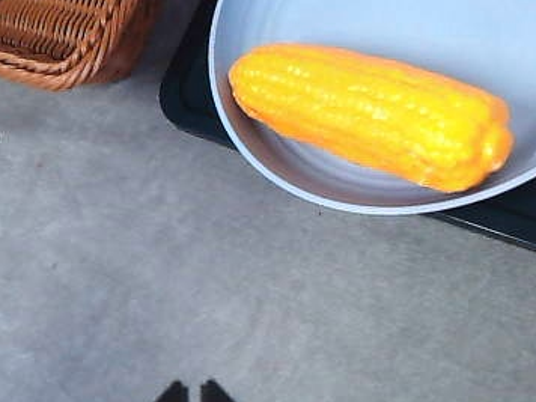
Prompt: how long is the corn at <371, 113>
[cm] Just the number.
Response: 13.2

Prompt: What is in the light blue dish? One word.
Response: Corn

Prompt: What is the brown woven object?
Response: A wicker basket

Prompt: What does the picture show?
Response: A yellow ear of corn, probably a toy, lies in a light blue round dish on a dark object, with a brown woven basket nearby on a grey surface.

Prompt: Please check if the corn at <371, 113>'s width goes beyond 2.4 cm. Reply YES or NO.
Response: YES

